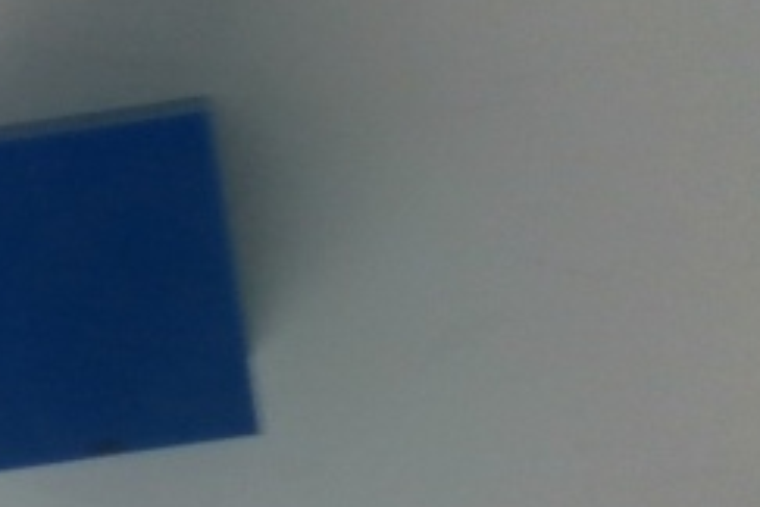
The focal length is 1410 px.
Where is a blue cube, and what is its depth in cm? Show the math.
Pixel: (57, 223)
Edges: (41, 123), (92, 454)
Apparent size = √((92 - 41)² + (454 - 123)²) = 335 px
True size ≈ 4.9 cm
Distance = focal length · true size / apparent size = 1410 · 4.9 / 335 = 20.6 cm
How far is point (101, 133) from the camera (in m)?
0.20
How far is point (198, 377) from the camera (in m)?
0.21
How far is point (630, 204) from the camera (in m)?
0.25
